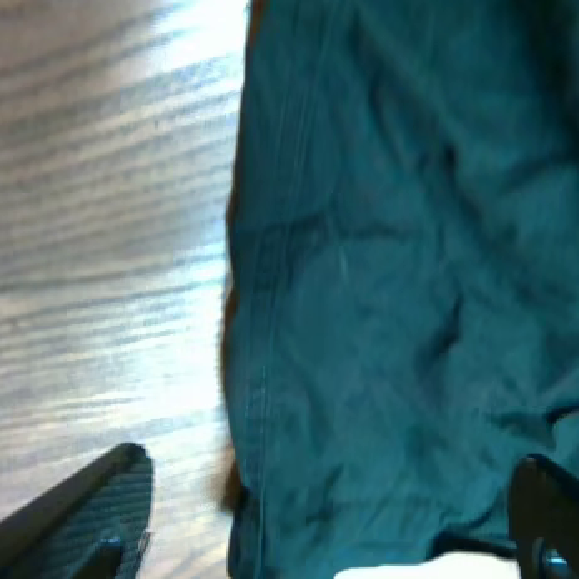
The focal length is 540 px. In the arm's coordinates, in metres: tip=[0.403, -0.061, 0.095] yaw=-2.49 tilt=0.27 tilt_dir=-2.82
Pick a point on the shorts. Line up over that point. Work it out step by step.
Shorts: pixel (499, 230)
Going straight down, the gripper lands at: (256, 229)
Gap right in the picture ≈ 0.090 m
Gap up in the picture ≈ -0.008 m
Picture right, in the arm's axes = (cos(yaw), sin(yaw)) = (cos(-2.49), sin(-2.49)) = (-0.795, -0.606)
Picture up, in the arm's axes = (-sin(yaw), cos(yaw)) = (0.606, -0.795)
Move = gap right × picture right + gap up × picture up = 0.090 × (-0.795, -0.606) + (-0.008) × (0.606, -0.795) = (-0.076, -0.048) m
Target = tip + move = (0.403, -0.061) + (-0.076, -0.048) = (0.327, -0.109) m
Length of the move = √((-0.076)² + (-0.048)²) = 0.090 m
Lined up before the move (within 0.02 m)? 0.090 ≥ 0.02, so no
